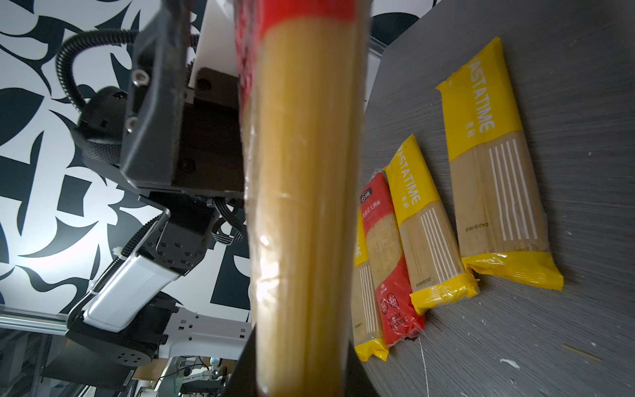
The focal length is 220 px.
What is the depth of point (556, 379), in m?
0.18
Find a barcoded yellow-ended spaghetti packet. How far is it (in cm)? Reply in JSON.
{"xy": [442, 283], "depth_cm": 27.6}
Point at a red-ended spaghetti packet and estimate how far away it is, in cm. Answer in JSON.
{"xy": [402, 323], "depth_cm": 31.9}
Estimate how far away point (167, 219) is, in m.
0.22
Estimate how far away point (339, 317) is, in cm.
5.6
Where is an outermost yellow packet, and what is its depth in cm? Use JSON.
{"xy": [501, 224], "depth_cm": 23.3}
